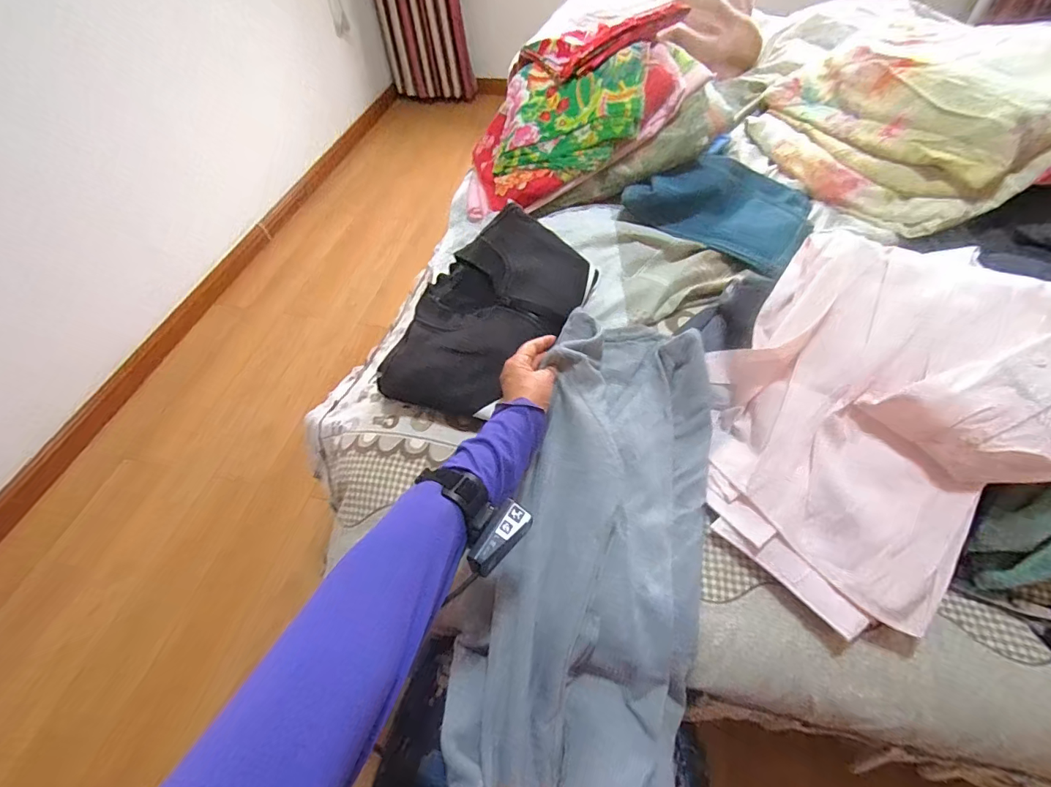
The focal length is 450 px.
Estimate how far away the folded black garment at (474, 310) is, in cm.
69.1
